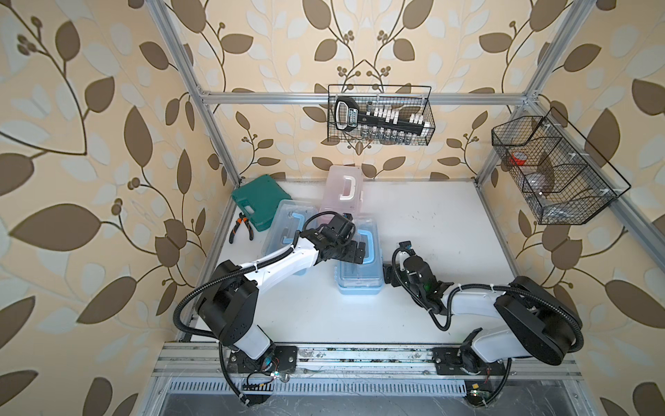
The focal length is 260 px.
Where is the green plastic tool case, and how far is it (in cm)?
(263, 195), 111.2 cm
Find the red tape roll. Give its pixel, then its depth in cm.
(518, 158), 82.0 cm
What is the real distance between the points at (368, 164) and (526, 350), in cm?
89.7
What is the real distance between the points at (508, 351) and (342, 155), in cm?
88.6
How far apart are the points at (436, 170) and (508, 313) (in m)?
0.844
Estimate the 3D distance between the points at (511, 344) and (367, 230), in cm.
50.5
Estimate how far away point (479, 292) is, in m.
0.552
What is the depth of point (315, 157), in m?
1.175
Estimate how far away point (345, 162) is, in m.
1.187
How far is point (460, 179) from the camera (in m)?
1.257
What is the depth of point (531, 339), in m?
0.444
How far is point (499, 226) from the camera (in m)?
1.120
